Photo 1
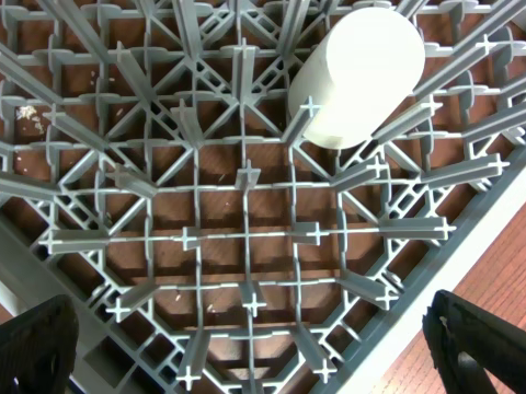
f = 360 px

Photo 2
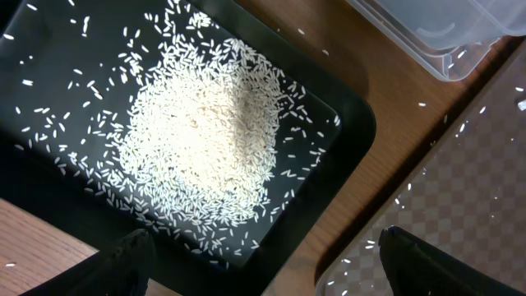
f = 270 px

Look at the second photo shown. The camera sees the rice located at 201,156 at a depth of 21.3 cm.
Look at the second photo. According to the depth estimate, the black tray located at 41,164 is 20.5 cm from the camera.
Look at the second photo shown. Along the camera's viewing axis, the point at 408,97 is 22.4 cm out.
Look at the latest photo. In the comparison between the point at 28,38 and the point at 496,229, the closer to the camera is the point at 28,38.
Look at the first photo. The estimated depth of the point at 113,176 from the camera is 21.3 cm.
